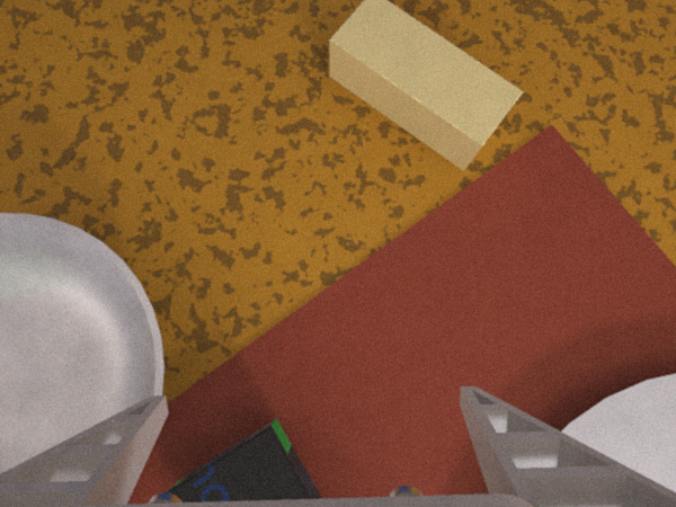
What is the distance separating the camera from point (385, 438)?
0.21 meters

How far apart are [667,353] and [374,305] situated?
0.14 meters

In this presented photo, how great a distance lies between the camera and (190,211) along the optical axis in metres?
0.23

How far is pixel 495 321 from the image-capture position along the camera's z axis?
0.721ft

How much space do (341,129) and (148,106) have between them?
98mm

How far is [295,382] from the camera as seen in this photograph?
0.21 meters

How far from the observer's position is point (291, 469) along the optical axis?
184 millimetres

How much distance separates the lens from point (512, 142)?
238 millimetres

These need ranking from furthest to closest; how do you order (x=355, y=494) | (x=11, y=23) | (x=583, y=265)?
1. (x=11, y=23)
2. (x=583, y=265)
3. (x=355, y=494)

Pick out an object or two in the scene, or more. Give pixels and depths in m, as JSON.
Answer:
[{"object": "bowl", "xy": [58, 337], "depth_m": 0.212}, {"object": "block", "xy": [419, 79], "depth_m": 0.210}]

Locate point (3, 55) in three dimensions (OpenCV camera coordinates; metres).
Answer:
(-0.171, -0.101, 0.244)

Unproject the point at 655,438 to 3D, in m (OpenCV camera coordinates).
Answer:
(0.134, 0.078, 0.200)

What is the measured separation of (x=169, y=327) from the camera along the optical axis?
21.9 centimetres

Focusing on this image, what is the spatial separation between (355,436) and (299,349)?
0.04 metres

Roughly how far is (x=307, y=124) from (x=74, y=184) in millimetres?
116

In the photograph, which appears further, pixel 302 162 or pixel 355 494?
pixel 302 162

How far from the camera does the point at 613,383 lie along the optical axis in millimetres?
215
